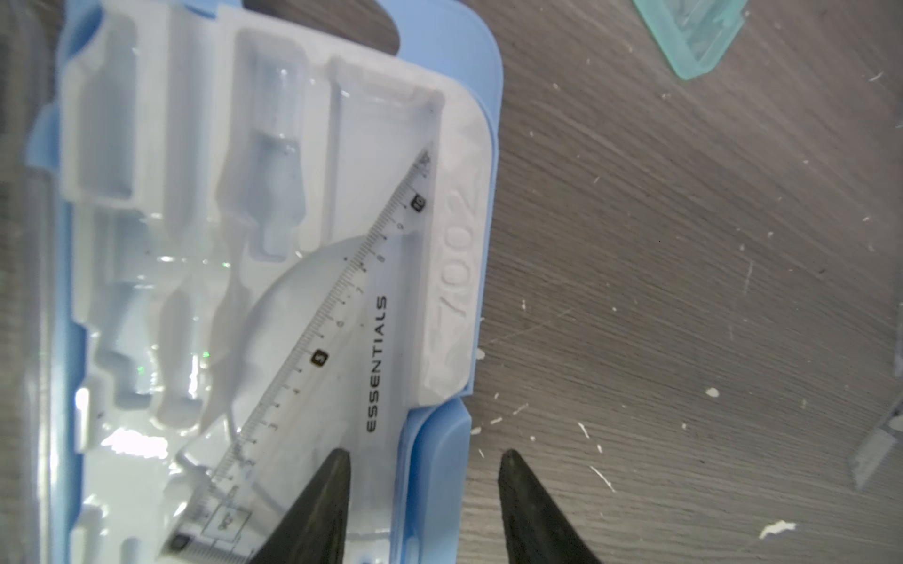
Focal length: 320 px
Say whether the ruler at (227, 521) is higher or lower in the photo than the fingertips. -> Lower
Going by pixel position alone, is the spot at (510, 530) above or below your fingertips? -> Below
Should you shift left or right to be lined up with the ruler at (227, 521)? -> Left
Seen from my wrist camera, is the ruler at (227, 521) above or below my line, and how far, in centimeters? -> 0.2 centimeters down
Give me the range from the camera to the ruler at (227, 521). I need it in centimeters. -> 8.3 centimeters
